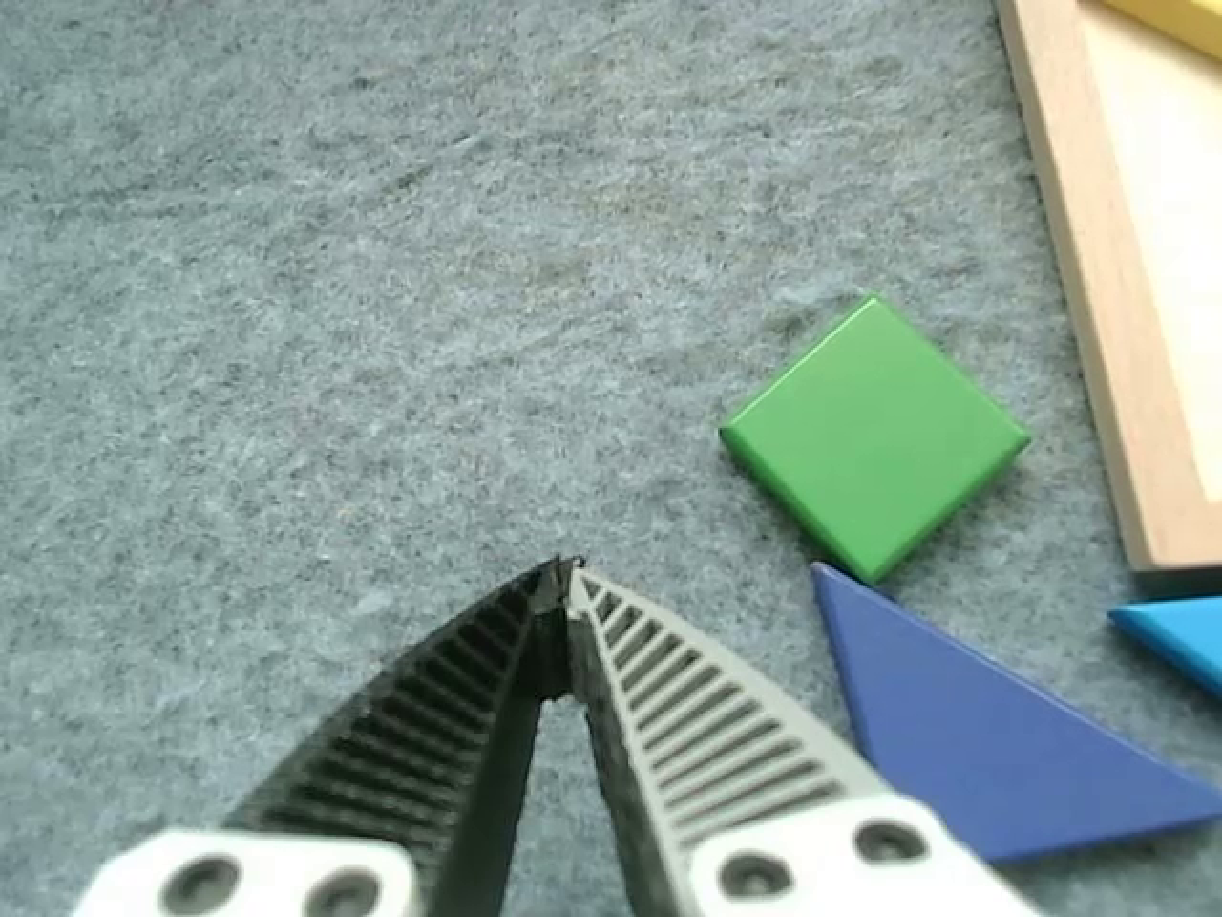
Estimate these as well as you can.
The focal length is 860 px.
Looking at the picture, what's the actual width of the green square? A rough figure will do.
Around 35 millimetres, I'd say.
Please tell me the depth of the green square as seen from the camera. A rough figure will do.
About 137 millimetres from the camera.
